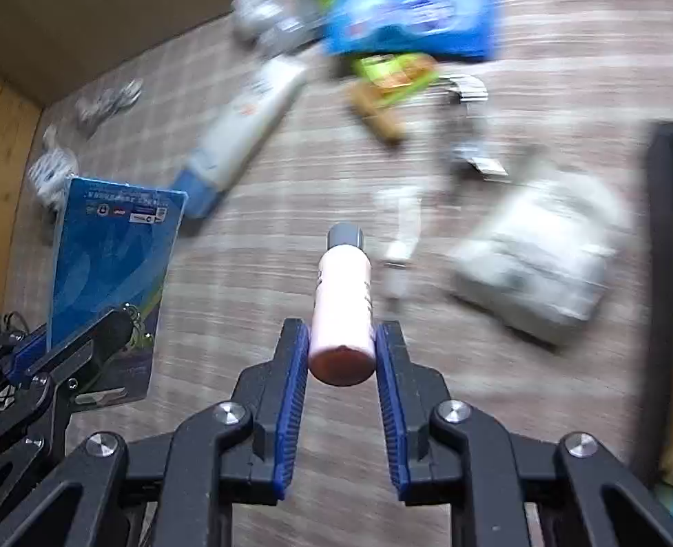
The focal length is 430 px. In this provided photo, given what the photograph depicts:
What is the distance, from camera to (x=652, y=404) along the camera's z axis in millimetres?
156

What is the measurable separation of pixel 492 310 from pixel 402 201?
8.5 centimetres

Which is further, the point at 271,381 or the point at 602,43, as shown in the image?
the point at 602,43

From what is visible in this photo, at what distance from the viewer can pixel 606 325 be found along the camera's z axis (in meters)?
0.19

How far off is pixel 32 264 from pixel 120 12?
1.162ft

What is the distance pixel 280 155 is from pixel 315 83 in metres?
0.06

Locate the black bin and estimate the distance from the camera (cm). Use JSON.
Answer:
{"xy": [667, 286], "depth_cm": 14.9}

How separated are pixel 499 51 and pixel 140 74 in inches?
15.54

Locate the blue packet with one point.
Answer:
(109,273)

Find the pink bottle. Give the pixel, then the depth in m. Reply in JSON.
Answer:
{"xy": [344, 307], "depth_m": 0.125}

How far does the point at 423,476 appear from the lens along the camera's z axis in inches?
2.78

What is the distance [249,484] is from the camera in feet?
0.23

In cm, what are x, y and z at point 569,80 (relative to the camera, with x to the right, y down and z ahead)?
(14.4, -11.5, 21.3)

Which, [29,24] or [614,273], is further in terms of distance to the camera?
[29,24]

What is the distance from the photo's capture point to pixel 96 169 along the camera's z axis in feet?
1.39

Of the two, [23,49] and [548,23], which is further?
[23,49]

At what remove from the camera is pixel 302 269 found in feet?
0.92

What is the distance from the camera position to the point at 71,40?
38.0cm

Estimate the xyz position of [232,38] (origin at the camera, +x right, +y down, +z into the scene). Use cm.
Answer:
(-10.1, -22.1, 35.1)

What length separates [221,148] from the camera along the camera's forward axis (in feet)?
0.97
